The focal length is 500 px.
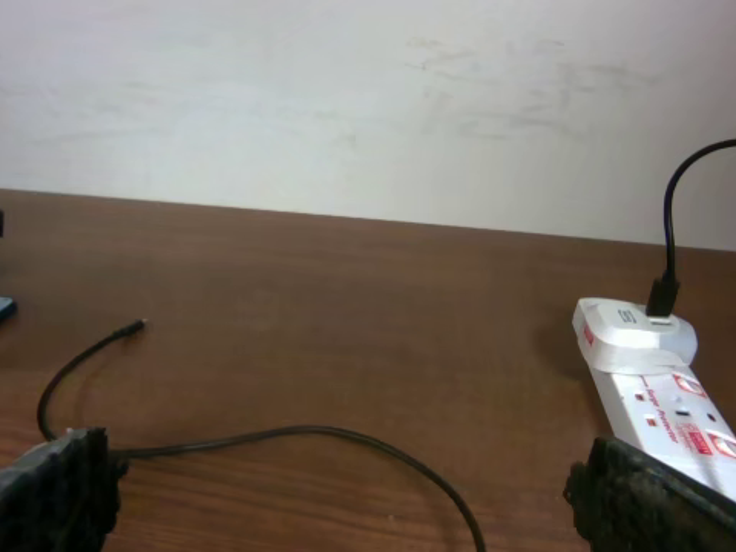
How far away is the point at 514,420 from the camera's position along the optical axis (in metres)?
0.34

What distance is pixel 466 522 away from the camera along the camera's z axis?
0.27 m

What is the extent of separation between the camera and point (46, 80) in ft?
1.94

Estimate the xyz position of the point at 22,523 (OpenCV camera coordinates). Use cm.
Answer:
(-4.9, 3.5, 6.9)

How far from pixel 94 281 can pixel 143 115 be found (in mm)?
242

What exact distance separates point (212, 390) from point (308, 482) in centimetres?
10.5

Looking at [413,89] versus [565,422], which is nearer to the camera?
[565,422]

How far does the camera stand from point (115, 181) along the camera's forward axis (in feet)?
2.12

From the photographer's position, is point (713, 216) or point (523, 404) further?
point (713, 216)

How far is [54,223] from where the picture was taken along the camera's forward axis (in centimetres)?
57.9

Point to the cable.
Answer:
(325, 431)

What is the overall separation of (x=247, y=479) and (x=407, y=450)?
0.10m

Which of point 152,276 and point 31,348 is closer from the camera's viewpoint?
point 31,348

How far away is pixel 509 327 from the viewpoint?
1.441ft

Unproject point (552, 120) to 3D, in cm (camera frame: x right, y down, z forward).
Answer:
(20.4, -17.2, 55.5)

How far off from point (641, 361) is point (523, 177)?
0.996 feet

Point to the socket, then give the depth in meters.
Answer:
[663,400], 0.327 meters

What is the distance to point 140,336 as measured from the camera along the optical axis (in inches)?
15.67

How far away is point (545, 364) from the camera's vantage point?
0.40 meters
